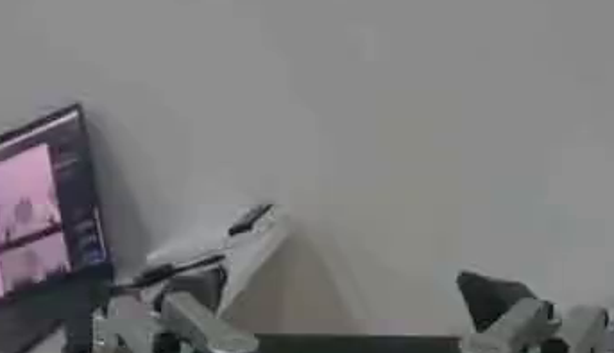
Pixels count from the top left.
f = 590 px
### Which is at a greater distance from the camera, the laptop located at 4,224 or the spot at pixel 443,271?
the laptop located at 4,224

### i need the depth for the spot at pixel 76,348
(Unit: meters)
0.563 m

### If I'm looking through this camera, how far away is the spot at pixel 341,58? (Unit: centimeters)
68.3 cm

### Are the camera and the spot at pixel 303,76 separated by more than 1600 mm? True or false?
false

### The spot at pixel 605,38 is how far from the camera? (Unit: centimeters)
58.5 cm

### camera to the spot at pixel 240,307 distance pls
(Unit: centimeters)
81.6 cm

